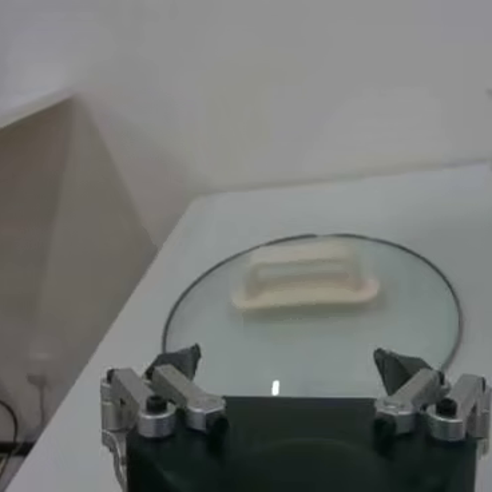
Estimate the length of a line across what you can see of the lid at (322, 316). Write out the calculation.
True span: about 28.5 cm
Edges: (170, 316), (461, 316)
Apparent span = 461 - 170 = 291 px
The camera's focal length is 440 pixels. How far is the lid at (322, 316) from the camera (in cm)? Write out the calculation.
Depth = focal length * true span / apparent span = 440 * 28.5 / 291 = 43.1 cm
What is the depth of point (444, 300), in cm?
41.0
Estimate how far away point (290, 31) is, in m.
0.614
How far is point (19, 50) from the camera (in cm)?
68.3
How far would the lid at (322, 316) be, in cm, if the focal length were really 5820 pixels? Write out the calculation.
Depth = focal length * true span / apparent span = 5820 * 28.5 / 291 = 570.0 cm
